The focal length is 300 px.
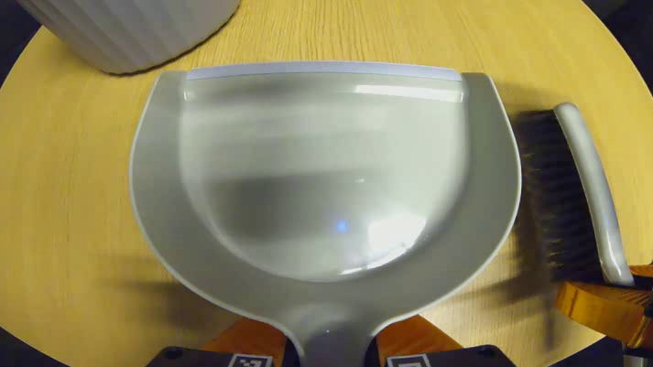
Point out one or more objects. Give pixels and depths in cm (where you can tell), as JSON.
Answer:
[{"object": "wooden tabletop", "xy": [55, 165]}, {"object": "dustpan", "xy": [330, 165], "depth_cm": 16.7}]

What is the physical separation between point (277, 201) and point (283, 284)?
0.170ft

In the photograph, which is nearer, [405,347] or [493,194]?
[405,347]

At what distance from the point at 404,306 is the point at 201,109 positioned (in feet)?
0.558

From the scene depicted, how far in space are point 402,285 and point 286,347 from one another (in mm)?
65

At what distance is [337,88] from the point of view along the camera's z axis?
169 mm

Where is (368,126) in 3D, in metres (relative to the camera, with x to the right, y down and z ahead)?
(0.025, -0.039, 0.171)

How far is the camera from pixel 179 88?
162 millimetres

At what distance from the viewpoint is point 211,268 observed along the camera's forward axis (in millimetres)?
131

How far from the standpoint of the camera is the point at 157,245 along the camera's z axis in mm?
118

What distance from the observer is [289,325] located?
0.347ft

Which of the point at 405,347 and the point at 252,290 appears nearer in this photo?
the point at 405,347

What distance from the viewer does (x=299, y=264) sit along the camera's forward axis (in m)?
0.153

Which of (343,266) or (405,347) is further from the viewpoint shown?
(343,266)

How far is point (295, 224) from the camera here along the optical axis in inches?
6.28

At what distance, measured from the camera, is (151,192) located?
0.437 ft

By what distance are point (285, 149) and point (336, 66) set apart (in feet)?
0.213

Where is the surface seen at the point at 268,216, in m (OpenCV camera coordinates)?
(-0.032, 0.021, 0.160)
